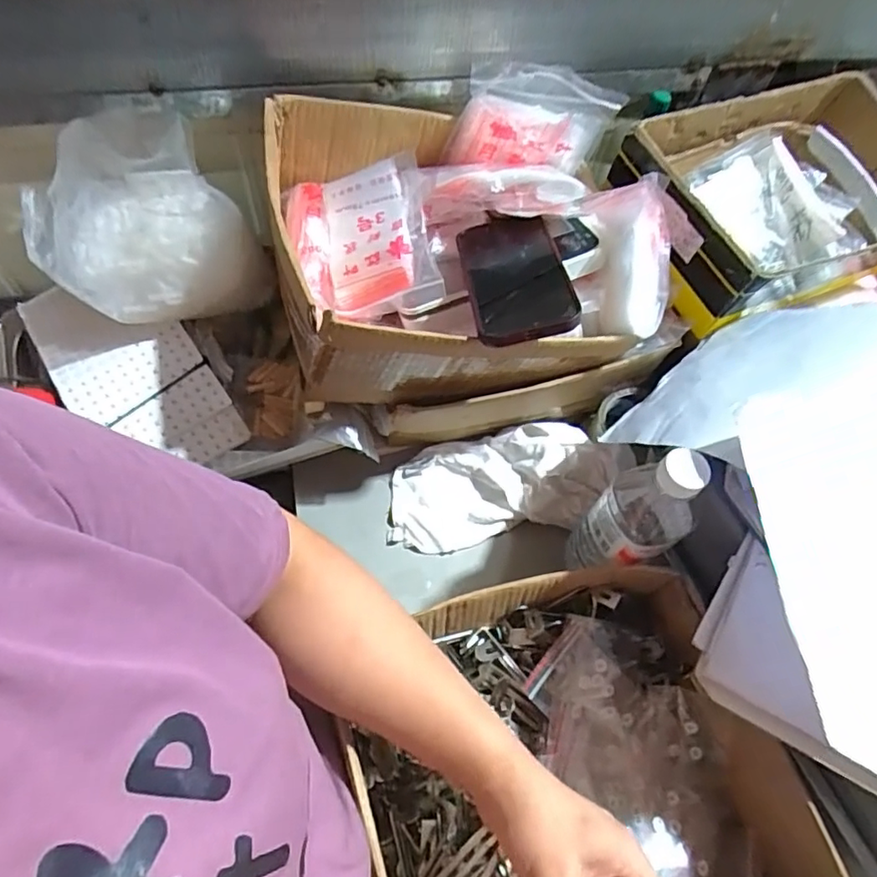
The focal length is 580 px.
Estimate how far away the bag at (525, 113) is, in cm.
56.5
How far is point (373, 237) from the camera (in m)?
0.513
